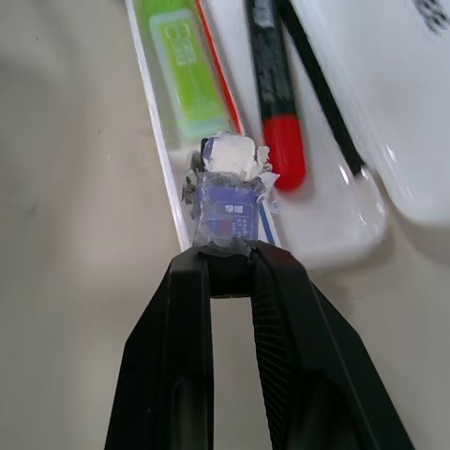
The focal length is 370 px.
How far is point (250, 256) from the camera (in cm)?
9.3
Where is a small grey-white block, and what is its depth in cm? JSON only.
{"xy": [227, 197], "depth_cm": 9.7}
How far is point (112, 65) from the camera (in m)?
0.215
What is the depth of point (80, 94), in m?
0.208
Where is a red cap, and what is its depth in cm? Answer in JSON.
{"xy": [281, 155], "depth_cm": 16.9}
